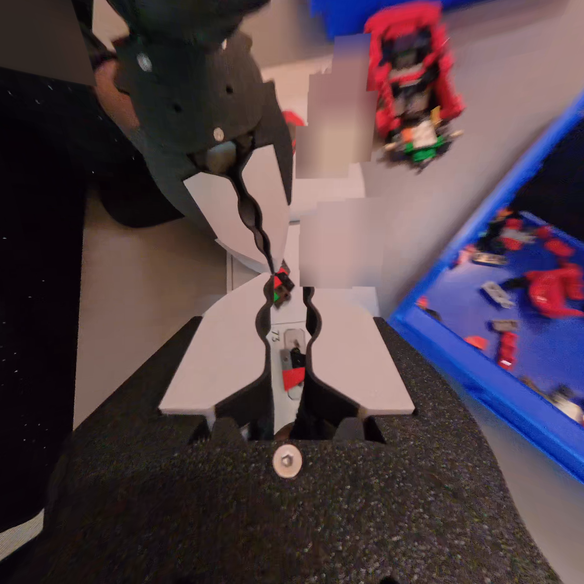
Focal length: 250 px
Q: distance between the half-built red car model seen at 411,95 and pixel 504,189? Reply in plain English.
The half-built red car model seen at 411,95 and pixel 504,189 are 19.0 centimeters apart.

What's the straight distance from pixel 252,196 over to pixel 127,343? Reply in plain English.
Pixel 252,196 and pixel 127,343 are 16.9 centimeters apart.

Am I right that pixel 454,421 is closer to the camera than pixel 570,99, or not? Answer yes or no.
yes

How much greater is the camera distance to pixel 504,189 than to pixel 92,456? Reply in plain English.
Subtracting the depth of pixel 92,456 from that of pixel 504,189 gives 5.2 centimeters.

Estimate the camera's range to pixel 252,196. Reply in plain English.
Pixel 252,196 has a depth from the camera of 16.9 centimeters.

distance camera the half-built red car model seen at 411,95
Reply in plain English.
In camera coordinates, the half-built red car model seen at 411,95 has a depth of 23.1 centimeters.

